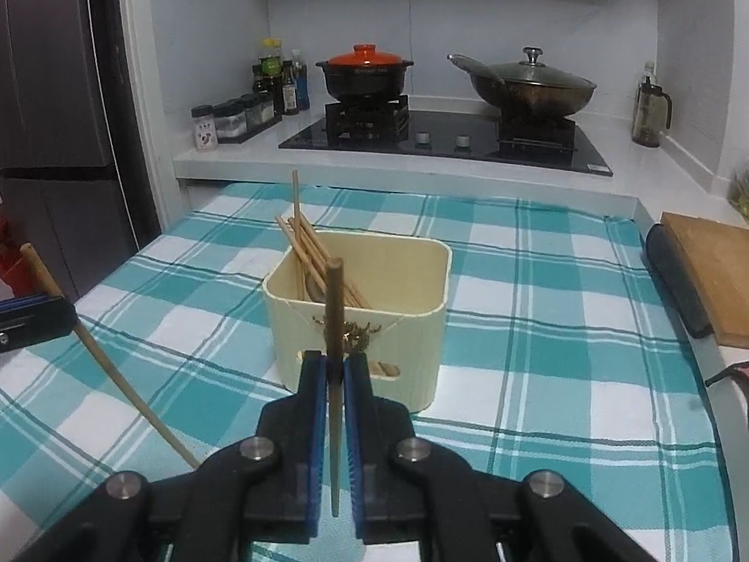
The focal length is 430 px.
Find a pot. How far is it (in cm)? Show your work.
Position in the image: (364, 75)
Edge pixels: (324, 75), (406, 69)
Size in pixels = √((406 - 324)² + (75 - 69)²) = 82 px
True size ≈ 20.3 cm
Distance = focal length × true size / size in pixels = 430 × 20.3 / 82 = 106.5 cm
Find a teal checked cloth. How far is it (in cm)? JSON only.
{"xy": [567, 366], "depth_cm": 41.1}
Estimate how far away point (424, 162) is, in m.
0.84
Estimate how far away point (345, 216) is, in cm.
76.7
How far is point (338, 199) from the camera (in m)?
0.83
